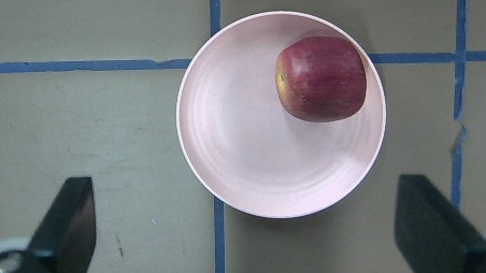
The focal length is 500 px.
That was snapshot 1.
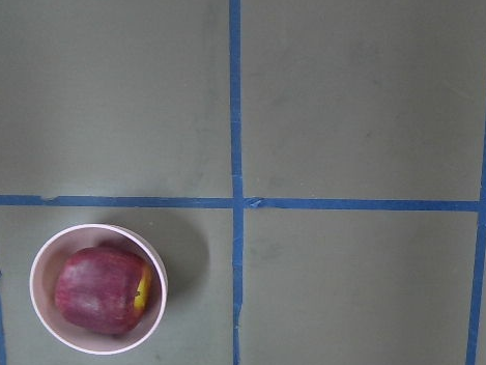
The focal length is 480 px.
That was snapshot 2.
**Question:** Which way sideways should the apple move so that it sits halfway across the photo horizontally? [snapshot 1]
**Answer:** left

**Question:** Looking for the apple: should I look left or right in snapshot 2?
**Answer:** left

